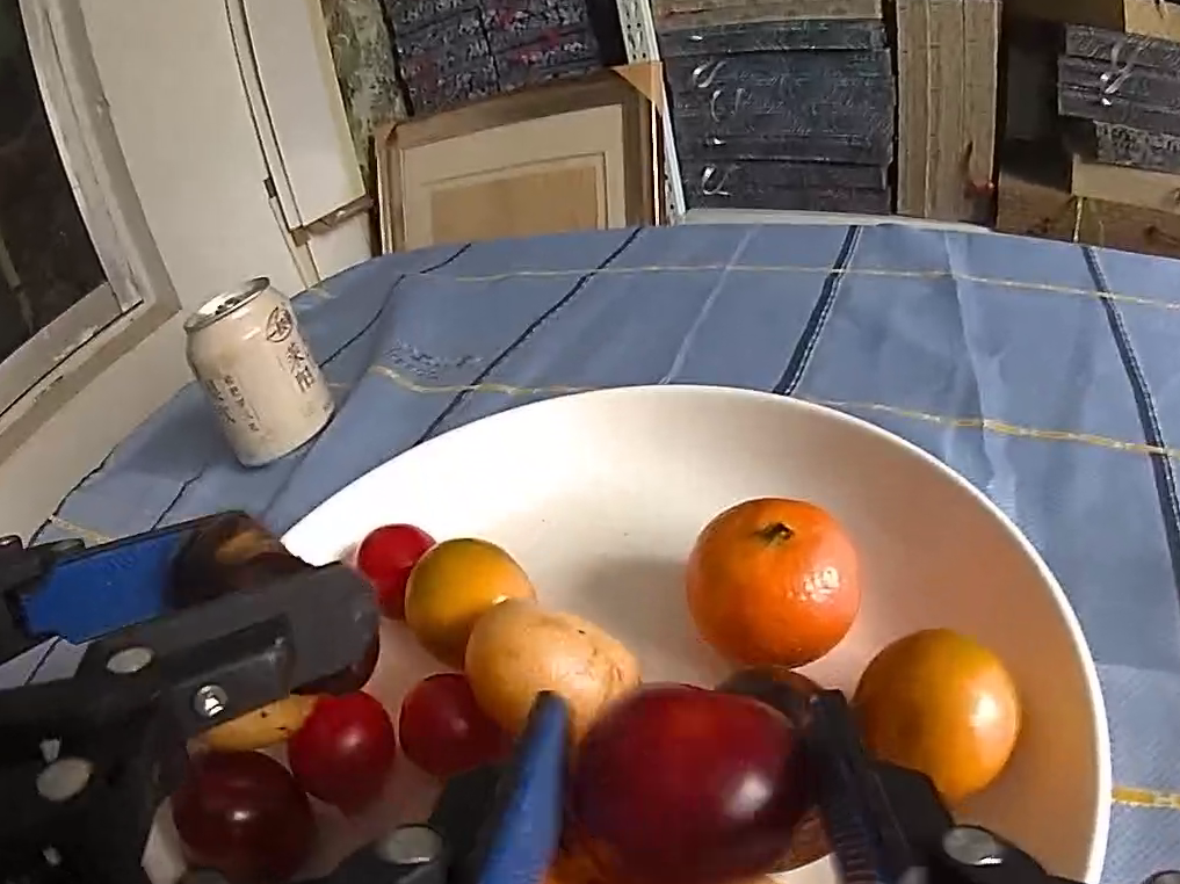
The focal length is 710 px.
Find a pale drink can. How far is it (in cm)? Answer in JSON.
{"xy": [259, 376], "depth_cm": 30.5}
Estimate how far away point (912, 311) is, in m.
0.352
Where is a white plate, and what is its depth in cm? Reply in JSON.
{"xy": [653, 457], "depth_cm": 24.4}
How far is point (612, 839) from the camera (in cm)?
10.2
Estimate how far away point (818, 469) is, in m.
0.220
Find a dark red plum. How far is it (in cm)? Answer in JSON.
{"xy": [688, 788], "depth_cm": 9.9}
